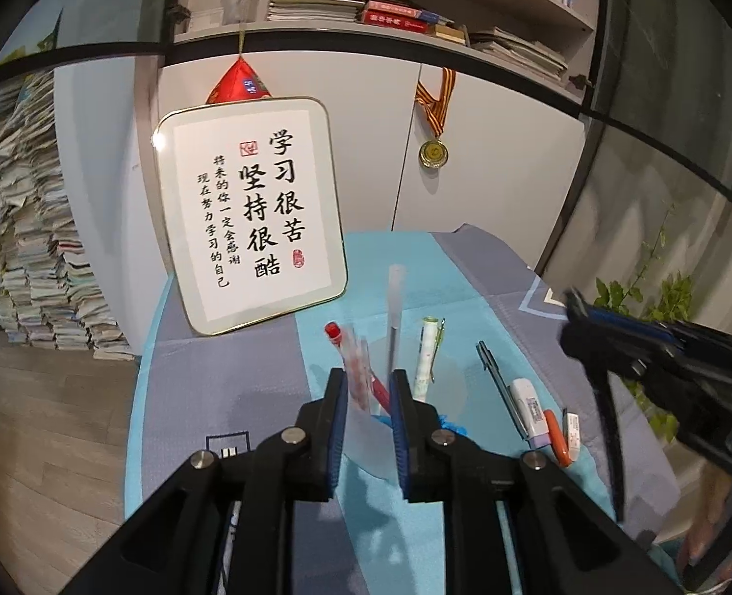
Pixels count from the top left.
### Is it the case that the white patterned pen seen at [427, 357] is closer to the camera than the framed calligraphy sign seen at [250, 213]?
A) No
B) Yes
B

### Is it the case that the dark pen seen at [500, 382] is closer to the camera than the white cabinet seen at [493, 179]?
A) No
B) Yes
B

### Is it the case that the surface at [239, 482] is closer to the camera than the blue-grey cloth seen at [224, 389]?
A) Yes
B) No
A

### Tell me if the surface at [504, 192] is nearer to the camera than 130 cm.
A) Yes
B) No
A

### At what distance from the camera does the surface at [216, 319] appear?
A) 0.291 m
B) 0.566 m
A

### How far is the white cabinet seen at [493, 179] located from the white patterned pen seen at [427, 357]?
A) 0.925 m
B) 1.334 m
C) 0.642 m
C

